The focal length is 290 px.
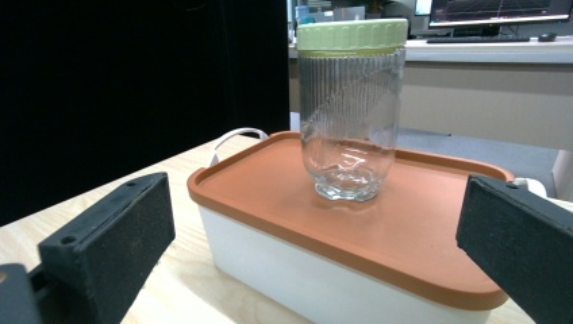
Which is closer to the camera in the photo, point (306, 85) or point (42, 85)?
point (306, 85)

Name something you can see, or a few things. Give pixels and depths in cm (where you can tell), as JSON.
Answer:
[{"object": "glass jar", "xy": [350, 115]}, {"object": "green cap", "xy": [353, 35], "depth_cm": 18.4}]

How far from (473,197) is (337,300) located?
0.525ft

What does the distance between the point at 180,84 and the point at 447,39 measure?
1.355m

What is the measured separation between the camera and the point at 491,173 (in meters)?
0.266

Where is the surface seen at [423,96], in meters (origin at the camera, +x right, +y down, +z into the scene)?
(0.680, -0.324, 1.445)

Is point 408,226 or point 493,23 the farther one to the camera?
point 493,23

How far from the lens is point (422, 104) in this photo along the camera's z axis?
1.461 metres

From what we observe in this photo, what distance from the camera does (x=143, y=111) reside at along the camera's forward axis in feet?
3.776

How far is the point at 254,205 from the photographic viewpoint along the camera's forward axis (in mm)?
248

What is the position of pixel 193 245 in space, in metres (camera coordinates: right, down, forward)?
(-0.107, 0.097, 0.343)

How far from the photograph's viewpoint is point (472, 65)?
127.7 cm

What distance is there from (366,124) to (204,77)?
1.338 m

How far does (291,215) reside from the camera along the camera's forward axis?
0.234 meters

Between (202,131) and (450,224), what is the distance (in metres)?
1.351

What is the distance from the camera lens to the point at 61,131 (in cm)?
91.7

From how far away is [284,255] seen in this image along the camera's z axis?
224mm

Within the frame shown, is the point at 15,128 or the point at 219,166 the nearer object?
the point at 219,166
